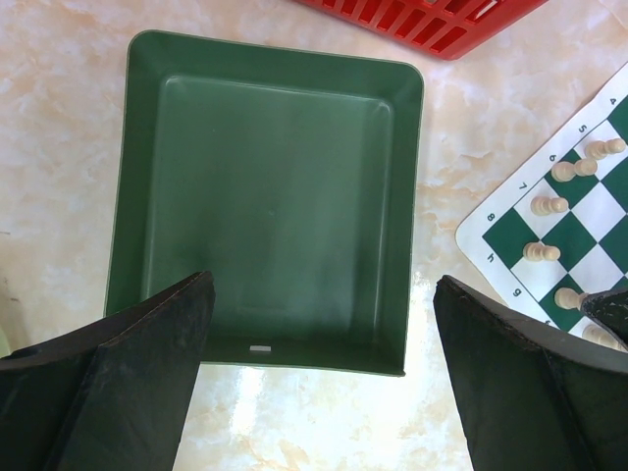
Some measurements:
If the two vertical halves of the frame changed places, would the smooth cream-white pawn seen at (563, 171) be found to the right of the centre line?
Options: yes | no
no

If the smooth cream-white pawn were knocked straight sideways toward the farther of the photo's left and right edges, which edge would it head for, right or left?
Options: left | right
left

If the board seen at (590, 235) were shoved to the right across the picture, would it head toward the edge or the middle?
Options: the edge | the middle
the edge

